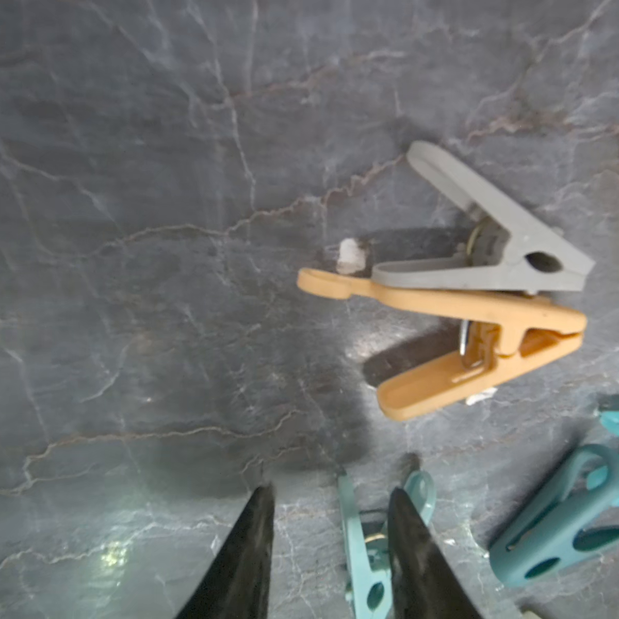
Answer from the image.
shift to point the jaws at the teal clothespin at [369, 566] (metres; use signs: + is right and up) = 0.013, -0.026
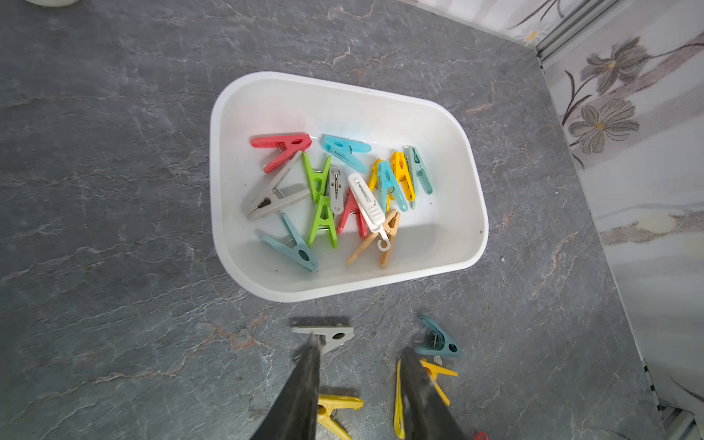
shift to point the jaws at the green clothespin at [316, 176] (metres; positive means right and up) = -0.040, 0.013
